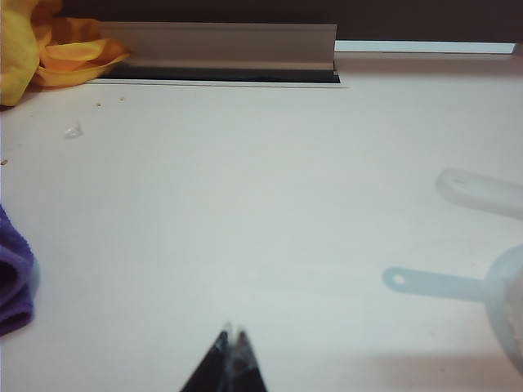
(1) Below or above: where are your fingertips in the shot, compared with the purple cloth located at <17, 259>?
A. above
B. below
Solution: B
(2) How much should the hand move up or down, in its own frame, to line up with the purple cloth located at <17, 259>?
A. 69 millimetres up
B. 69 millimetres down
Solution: B
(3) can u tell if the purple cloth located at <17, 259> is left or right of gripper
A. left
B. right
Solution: A
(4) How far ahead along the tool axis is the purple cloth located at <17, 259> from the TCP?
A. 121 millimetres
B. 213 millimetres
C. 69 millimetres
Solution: A
